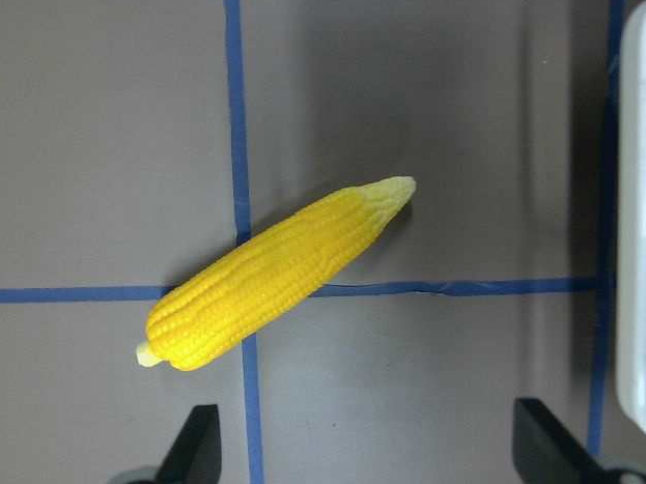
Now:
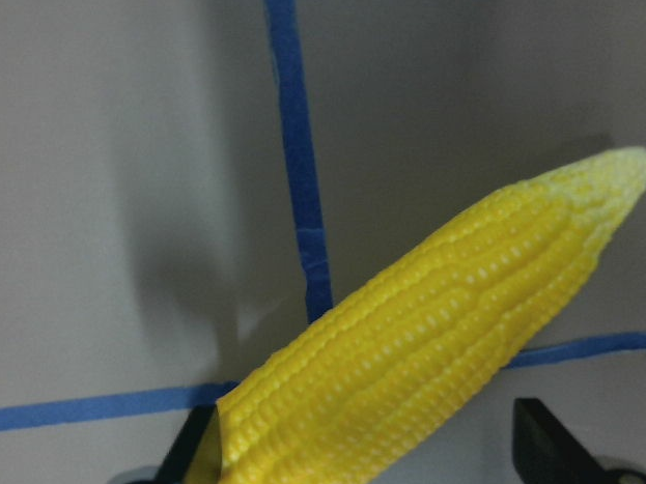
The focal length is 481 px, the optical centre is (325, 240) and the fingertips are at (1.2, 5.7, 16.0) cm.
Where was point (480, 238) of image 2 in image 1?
[320, 209]
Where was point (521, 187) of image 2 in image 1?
[346, 188]
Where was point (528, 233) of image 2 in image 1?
[341, 208]
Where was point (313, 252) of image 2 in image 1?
[242, 215]
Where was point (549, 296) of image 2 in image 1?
[348, 240]
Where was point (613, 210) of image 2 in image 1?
[388, 204]
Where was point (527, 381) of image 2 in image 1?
[358, 304]
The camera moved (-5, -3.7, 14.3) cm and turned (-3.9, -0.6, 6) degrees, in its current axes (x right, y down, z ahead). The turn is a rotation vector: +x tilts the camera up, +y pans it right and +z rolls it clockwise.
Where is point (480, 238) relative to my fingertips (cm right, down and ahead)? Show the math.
In image 1: (320, 209)
Lens distortion: small
Without the rotation = (320, 209) rotated by (3.9, 0.6, -6) degrees = (320, 176)
Parallax in x = 320 - 480 = -160 px
Pixels from centre = 320 - 325 = -5 px
Depth = (focal length · move right - pixels from centre · move ahead) / parallax = (481 · (-5) - (-5) · 14.3) / (-160) = (-2405 - (-71.5)) / (-160) = -2333.5 / (-160) = 14.6 cm
Right of the camera = (x - centre x) · depth / focal length = (480 - 325) · 14.6 / 481 = 4.7 cm
Down from the camera = (y - centre y) · depth / focal length = (238 - 240) · 14.6 / 481 = -0.1 cm
Offset = (right, down, depth) - fingertips = (4.7, -0.1, 14.6) - (1.2, 5.7, 16.0) = (3.5, -5.8, -1.4) cm
Between the fingers? no
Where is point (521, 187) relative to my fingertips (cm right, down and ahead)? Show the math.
In image 1: (346, 188)
Lens distortion: small
Without the rotation = (346, 188) rotated by (3.9, 0.6, -6) degrees = (344, 152)
Parallax in x = 344 - 521 = -177 px
Pixels from centre = 344 - 325 = 19 px
Depth = (focal length · move right - pixels from centre · move ahead) / parallax = (481 · (-5) - 19 · 14.3) / (-177) = (-2405 - 271.7) / (-177) = -2676.7 / (-177) = 15.1 cm
Right of the camera = (x - centre x) · depth / focal length = (521 - 325) · 15.1 / 481 = 6.2 cm
Down from the camera = (y - centre y) · depth / focal length = (187 - 240) · 15.1 / 481 = -1.7 cm
Offset = (right, down, depth) - fingertips = (6.2, -1.7, 15.1) - (1.2, 5.7, 16.0) = (5.0, -7.4, -0.9) cm
Between the fingers? no
